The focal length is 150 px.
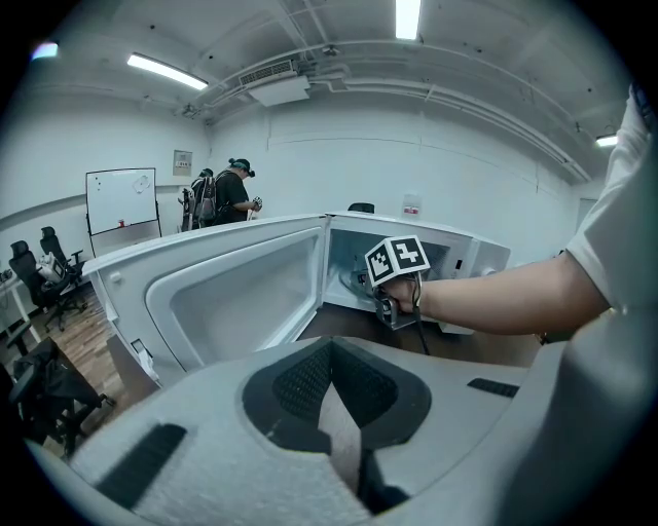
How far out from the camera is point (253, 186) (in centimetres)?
266.0

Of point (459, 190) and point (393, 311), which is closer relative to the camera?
point (393, 311)

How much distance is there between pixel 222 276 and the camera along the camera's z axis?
13.8 centimetres

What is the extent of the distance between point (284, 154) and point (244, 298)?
2987mm

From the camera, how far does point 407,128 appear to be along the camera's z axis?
1.772m

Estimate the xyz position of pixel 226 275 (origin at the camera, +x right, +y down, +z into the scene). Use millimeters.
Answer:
(-106, 15, 143)

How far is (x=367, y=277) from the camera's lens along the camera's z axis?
1.016ft

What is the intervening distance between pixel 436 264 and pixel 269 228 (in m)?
0.388

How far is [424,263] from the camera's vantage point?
0.757 feet

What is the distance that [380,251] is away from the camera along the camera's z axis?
25.6 cm

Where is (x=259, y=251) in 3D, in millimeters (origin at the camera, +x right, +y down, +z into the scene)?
(-81, -12, 170)

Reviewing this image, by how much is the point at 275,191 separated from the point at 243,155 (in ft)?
3.777

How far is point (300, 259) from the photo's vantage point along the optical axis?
292 mm

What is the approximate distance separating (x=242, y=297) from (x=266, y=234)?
0.082m

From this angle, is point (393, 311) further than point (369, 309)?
No

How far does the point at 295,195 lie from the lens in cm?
251.5

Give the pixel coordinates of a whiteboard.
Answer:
[120,201]

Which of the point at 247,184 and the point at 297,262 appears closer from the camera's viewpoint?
the point at 297,262
